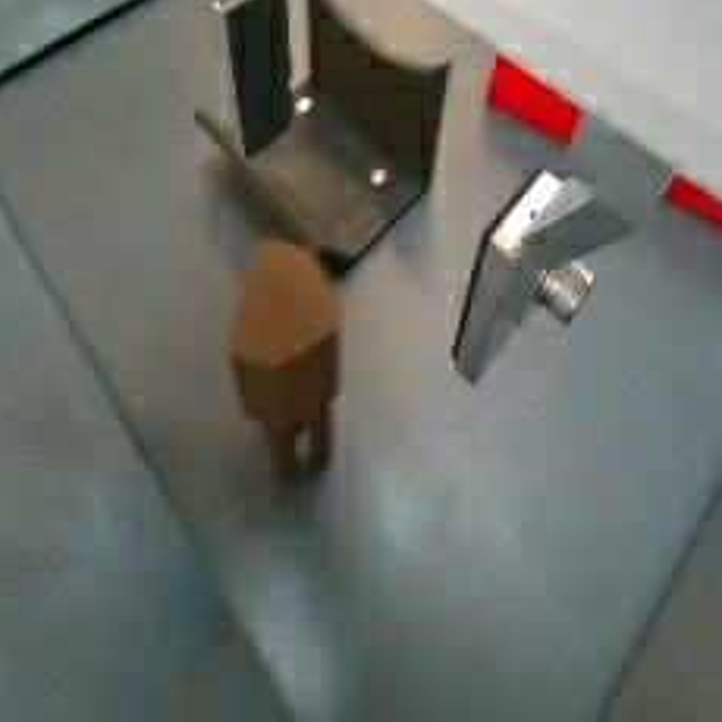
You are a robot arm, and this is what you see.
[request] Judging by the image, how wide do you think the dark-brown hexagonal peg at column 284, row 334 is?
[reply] Roughly 0.038 m.
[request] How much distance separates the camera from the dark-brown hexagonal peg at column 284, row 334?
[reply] Roughly 0.172 m.
